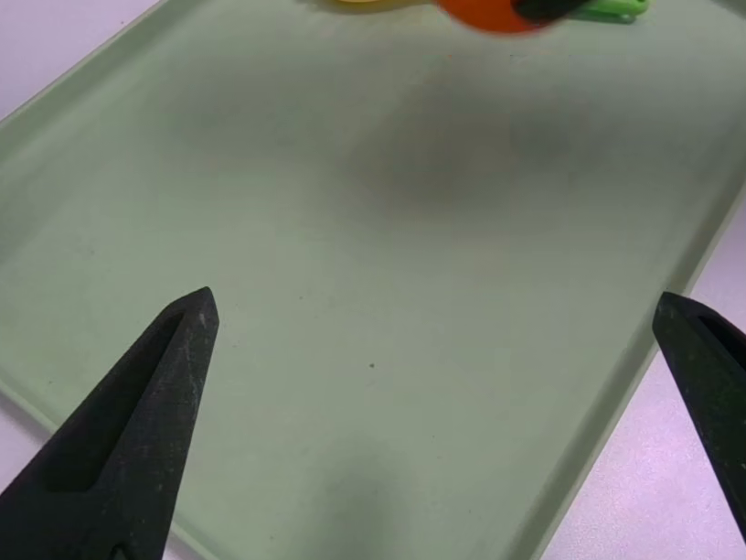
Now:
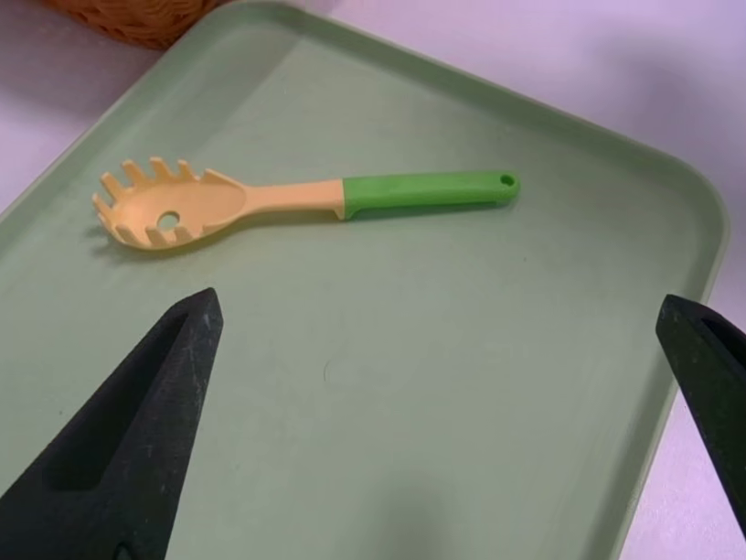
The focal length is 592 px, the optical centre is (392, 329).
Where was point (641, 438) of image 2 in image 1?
[726, 200]
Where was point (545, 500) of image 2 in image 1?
[648, 228]
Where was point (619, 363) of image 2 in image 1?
[714, 148]
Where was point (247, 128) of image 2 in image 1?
out of view
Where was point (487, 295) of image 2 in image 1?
[613, 84]
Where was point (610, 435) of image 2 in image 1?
[702, 195]
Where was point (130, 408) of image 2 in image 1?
on the gripper
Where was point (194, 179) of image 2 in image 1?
out of view
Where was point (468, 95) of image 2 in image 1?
out of view
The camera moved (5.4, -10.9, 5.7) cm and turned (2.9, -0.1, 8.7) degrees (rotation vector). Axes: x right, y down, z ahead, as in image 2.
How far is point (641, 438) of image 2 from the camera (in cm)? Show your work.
In image 1: (726, 200)
Lens distortion: small
Without the rotation = (726, 200) rotated by (-2.9, 0.1, -8.7) degrees = (703, 182)
Shift in y = 182 − 438 = -256 px
Pixels from centre = 182 − 329 = -147 px
Depth = (focal length × move down − pixels from centre × move ahead) / shift = (592 × (-10.9) − (-147) × 5.7) / (-256) = (-6452.8 − (-837.9)) / (-256) = -5614.9 / (-256) = 21.9 cm
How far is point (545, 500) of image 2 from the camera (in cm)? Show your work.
In image 1: (648, 228)
Lens distortion: small
Without the rotation = (648, 228) rotated by (-2.9, 0.1, -8.7) degrees = (631, 221)
Shift in y = 221 − 500 = -279 px
Pixels from centre = 221 − 329 = -108 px
Depth = (focal length × move down − pixels from centre × move ahead) / shift = (592 × (-10.9) − (-108) × 5.7) / (-279) = (-6452.8 − (-615.6)) / (-279) = -5837.2 / (-279) = 20.9 cm
